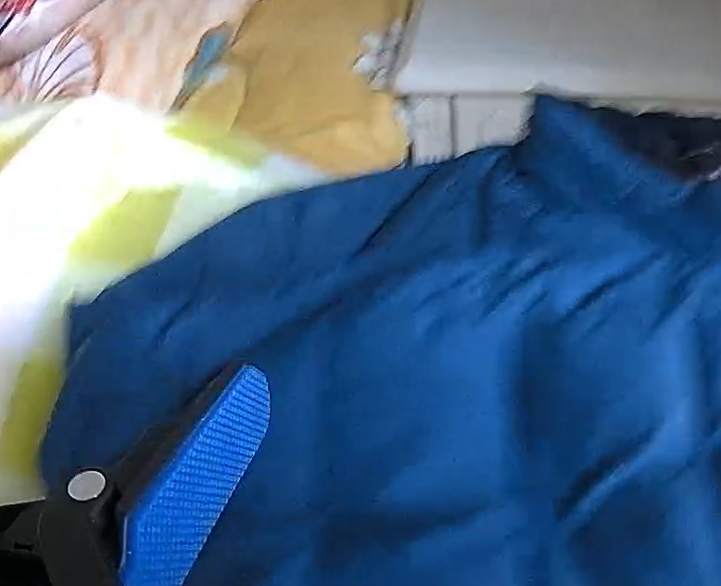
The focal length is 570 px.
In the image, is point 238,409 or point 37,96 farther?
point 37,96

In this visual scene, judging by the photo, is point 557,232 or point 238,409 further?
point 557,232

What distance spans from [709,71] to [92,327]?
2.097ft

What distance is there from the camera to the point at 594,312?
196 millimetres

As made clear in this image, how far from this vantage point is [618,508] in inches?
6.08

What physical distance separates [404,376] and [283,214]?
0.305ft

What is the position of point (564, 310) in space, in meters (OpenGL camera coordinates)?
(0.073, -0.007, -0.199)

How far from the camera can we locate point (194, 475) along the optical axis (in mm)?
95

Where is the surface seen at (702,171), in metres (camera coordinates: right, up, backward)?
(0.151, 0.052, -0.219)

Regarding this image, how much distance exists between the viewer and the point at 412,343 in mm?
204

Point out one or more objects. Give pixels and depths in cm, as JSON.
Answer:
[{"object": "white nightstand", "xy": [598, 27], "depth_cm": 59.9}]

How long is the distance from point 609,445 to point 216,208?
8.40 inches

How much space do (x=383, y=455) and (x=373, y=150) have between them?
1.505 ft

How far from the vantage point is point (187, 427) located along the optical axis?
0.098m

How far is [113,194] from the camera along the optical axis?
0.300m

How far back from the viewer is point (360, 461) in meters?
0.180

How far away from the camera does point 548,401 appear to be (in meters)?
0.181

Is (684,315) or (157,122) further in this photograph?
(157,122)
